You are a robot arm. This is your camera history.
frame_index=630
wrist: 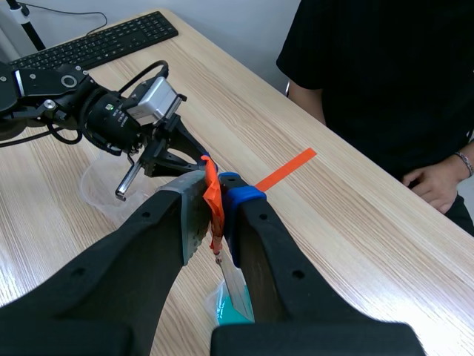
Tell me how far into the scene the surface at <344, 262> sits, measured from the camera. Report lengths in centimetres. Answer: 42.4cm
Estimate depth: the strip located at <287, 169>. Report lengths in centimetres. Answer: 51.8cm
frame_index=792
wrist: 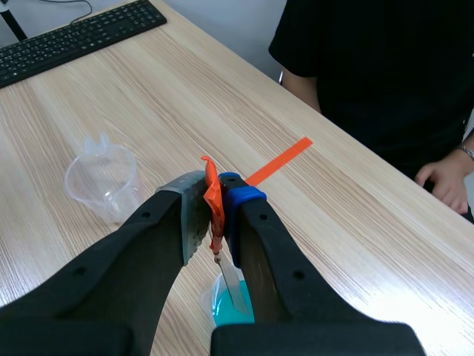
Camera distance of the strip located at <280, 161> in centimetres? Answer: 49.9cm
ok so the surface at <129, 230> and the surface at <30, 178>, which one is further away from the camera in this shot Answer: The surface at <30, 178>
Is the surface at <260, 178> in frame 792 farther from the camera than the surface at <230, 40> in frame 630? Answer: No
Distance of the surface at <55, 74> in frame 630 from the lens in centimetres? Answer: 31.9cm
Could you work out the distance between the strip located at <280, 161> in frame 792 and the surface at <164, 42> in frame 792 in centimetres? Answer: 43.1cm
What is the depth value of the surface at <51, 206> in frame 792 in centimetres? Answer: 45.6cm
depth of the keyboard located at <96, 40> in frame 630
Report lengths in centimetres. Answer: 73.2cm
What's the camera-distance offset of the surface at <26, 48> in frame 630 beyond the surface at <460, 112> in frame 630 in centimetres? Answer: 50.9cm
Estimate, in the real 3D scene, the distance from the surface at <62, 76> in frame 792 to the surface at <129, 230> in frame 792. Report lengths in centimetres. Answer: 70.0cm
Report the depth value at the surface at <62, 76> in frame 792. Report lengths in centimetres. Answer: 62.8cm
